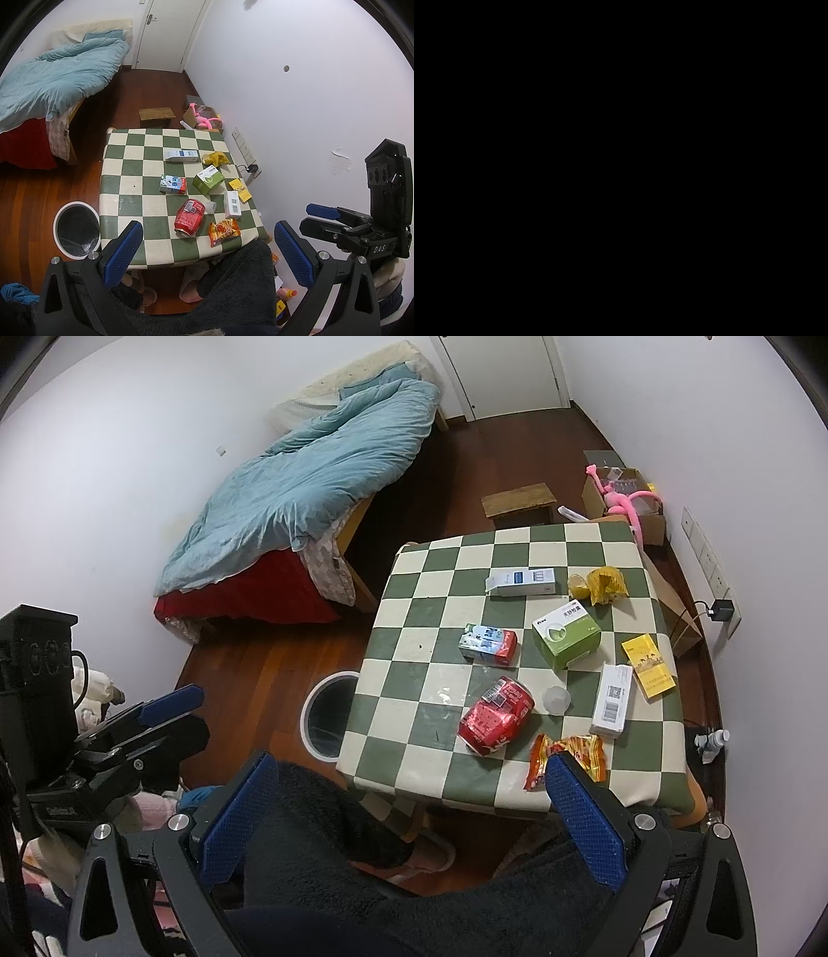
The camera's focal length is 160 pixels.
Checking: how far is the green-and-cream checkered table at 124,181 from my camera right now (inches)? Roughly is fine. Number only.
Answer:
19
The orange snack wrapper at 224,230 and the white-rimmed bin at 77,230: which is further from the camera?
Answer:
white-rimmed bin
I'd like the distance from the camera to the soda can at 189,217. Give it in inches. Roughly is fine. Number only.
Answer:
17
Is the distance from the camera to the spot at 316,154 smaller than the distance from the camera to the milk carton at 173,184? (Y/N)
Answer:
N.
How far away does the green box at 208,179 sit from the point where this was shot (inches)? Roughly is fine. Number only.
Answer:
21
